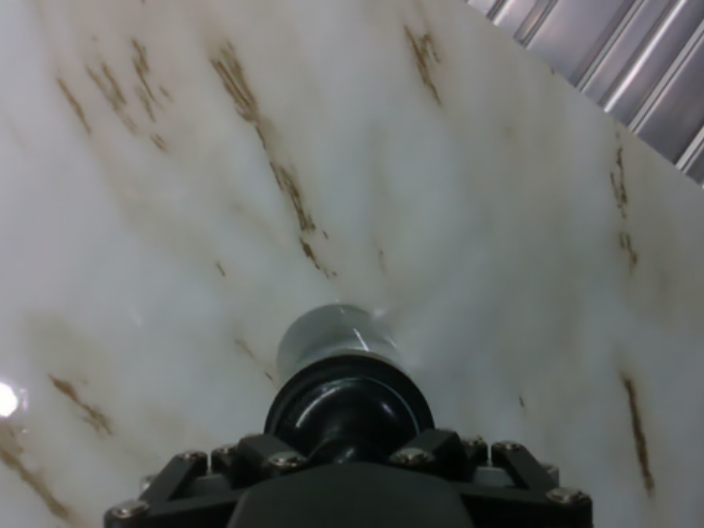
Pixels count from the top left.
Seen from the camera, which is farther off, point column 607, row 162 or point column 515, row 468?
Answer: point column 607, row 162
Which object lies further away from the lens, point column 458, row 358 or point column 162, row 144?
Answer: point column 458, row 358
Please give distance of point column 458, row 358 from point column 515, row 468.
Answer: 9.5 inches
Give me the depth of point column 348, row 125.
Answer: 13.4 inches
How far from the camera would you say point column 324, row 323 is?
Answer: 14.0 inches
